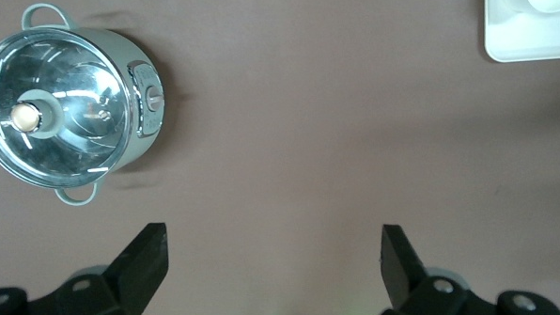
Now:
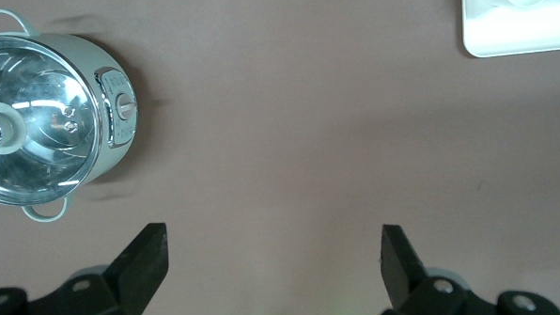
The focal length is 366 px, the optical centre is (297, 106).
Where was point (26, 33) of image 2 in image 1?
[67, 26]
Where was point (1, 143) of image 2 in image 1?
[41, 128]
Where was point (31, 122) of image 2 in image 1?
[65, 111]
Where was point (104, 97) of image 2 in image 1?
[136, 89]
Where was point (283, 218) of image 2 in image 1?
[300, 214]
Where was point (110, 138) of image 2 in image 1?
[139, 128]
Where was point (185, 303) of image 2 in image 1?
[202, 293]
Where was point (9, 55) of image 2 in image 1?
[50, 46]
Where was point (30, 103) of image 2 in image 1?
[66, 93]
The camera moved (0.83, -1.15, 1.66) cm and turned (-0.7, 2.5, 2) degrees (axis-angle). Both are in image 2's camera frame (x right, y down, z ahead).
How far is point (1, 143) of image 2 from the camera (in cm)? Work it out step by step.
Same point in image 1: (41, 128)
Lens distortion: small
With the camera's turn undone = (41, 128) rotated by (0.7, -2.5, -2) degrees = (18, 134)
Parallax in x = 18 − 1 = 17 px
Pixels from centre = 18 − 297 = -279 px
Depth = (focal length × move right − pixels from centre × move ahead) ÷ parallax = (366 × 0.83 − (-279) × 1.66) ÷ 17 = (303.78 − (-463.14)) ÷ 17 = 766.92 ÷ 17 = 45.1 cm
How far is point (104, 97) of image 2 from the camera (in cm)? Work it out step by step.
Same point in image 1: (136, 89)
Lens distortion: small
With the camera's turn undone = (136, 89) rotated by (0.7, -2.5, -2) degrees = (116, 90)
Parallax in x = 116 − 104 = 12 px
Pixels from centre = 116 − 297 = -181 px
Depth = (focal length × move right − pixels from centre × move ahead) ÷ parallax = (366 × 0.83 − (-181) × 1.66) ÷ 12 = (303.78 − (-300.46)) ÷ 12 = 604.24 ÷ 12 = 50.4 cm
